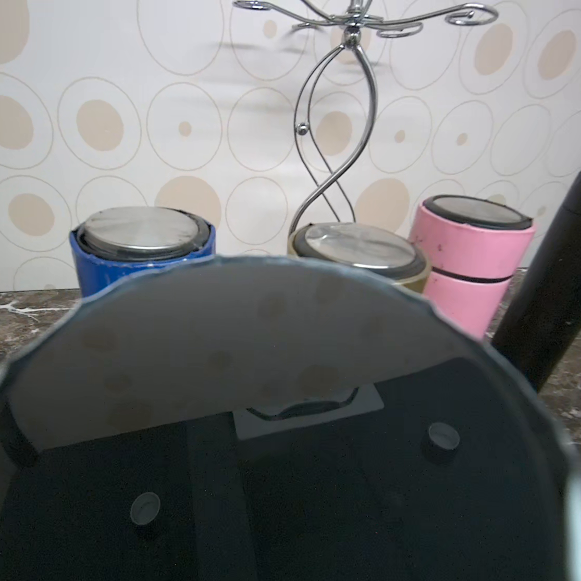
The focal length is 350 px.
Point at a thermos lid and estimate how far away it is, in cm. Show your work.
Position in the image: (126, 233)
Edges: (77, 233), (209, 233)
Span in the image = 209 - 77 = 132 px
True span ≈ 5.6 cm
Distance = focal length × true span / span in the image = 350 × 5.6 / 132 = 14.8 cm
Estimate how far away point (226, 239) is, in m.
0.582
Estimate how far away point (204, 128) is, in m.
0.492
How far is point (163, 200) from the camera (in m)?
0.531
